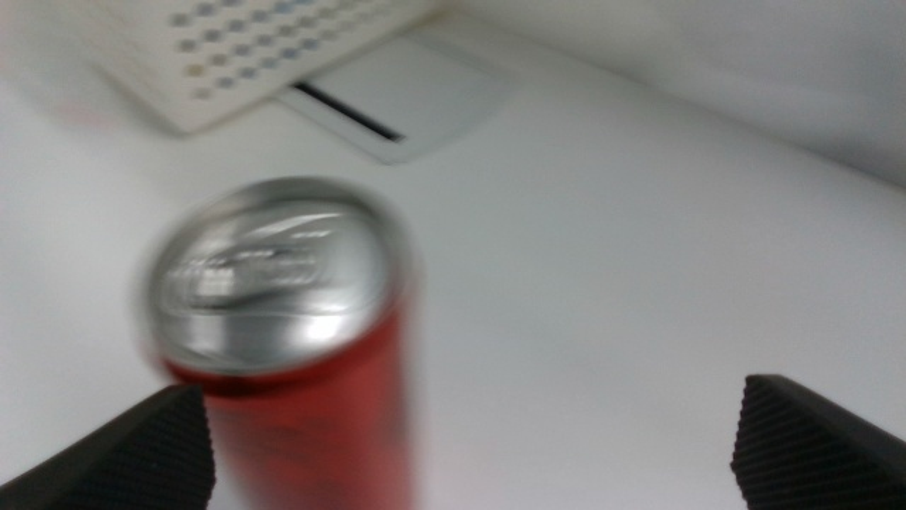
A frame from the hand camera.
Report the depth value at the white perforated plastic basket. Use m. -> around 0.374 m
